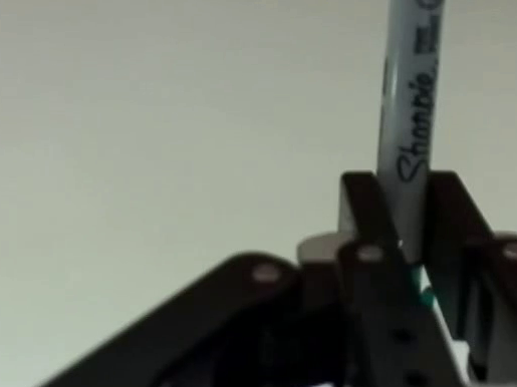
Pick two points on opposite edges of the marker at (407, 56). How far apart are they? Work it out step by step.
Actual size ≈ 1.1 cm
Edge pixels: (386, 54), (438, 59)
Size in the image = √((438 - 386)² + (59 - 54)²) = 52 px
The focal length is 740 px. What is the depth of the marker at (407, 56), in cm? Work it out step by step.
Distance = focal length · actual size / size in the image = 740 · 1.1 / 52 = 15.7 cm
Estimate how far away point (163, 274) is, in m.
1.030
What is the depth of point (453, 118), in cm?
114.0
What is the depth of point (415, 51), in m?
0.151
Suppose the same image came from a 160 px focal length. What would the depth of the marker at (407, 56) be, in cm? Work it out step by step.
Distance = focal length · actual size / size in the image = 160 · 1.1 / 52 = 3.4 cm
